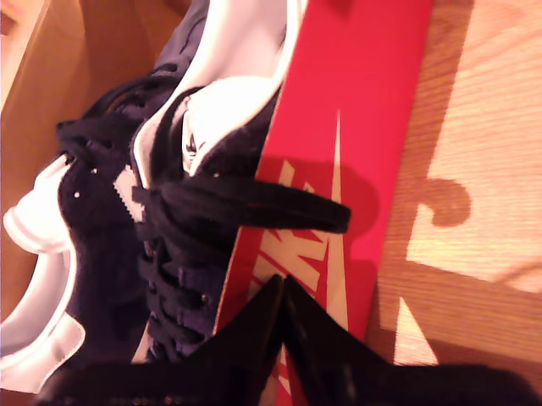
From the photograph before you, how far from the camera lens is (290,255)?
0.431 feet

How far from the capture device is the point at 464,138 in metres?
0.170

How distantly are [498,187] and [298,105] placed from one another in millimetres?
91

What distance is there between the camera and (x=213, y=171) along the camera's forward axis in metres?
0.139

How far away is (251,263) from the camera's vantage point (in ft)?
0.388

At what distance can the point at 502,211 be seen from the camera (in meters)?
0.153

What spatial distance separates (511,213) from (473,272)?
2.7cm

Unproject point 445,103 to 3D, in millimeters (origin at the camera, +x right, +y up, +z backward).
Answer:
(79, 46, -180)

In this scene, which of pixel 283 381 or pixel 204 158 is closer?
pixel 283 381

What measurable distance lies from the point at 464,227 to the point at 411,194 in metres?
0.028

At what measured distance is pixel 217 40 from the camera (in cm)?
16.4

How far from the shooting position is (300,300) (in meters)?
0.108

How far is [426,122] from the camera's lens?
0.604 feet

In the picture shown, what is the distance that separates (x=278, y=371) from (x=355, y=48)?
0.388ft

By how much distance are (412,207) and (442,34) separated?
0.290 ft

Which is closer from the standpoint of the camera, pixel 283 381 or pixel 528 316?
pixel 283 381

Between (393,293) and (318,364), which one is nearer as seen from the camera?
(318,364)

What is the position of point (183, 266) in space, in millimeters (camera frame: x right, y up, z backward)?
(-33, -23, -138)

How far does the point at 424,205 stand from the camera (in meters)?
0.174

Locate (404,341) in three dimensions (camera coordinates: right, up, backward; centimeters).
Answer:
(5.5, -5.9, -16.5)

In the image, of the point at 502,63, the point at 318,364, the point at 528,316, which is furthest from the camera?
the point at 502,63

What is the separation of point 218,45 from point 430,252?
127 mm

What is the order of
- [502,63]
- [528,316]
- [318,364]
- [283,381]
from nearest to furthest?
[318,364] < [283,381] < [528,316] < [502,63]
